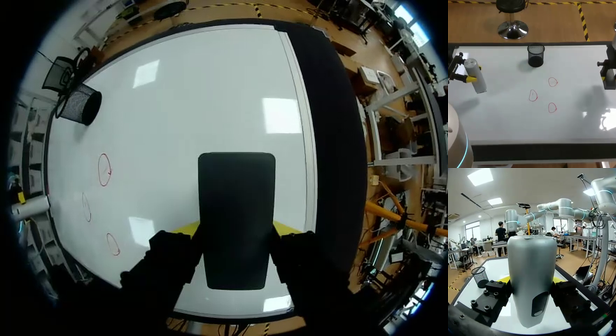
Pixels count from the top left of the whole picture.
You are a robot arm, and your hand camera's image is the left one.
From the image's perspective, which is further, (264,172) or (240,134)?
(240,134)

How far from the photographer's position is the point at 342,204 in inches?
7.17

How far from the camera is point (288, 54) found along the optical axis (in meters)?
0.185

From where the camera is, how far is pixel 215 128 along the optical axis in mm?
187

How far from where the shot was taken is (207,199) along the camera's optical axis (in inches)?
3.70

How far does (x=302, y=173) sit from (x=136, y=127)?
0.844 ft

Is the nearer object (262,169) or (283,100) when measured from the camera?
(262,169)

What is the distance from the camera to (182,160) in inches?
7.42

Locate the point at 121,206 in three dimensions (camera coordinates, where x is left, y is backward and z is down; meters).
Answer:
(0.187, -0.192, 0.064)

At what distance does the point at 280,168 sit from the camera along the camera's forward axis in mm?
184

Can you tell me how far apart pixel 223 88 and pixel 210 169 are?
0.148 metres

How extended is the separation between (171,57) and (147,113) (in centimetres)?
11.6

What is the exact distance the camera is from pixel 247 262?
94 mm

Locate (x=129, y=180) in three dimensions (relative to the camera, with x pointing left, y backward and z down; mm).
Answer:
(164, -191, 19)

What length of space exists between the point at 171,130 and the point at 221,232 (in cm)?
15.7

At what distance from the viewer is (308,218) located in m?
0.182
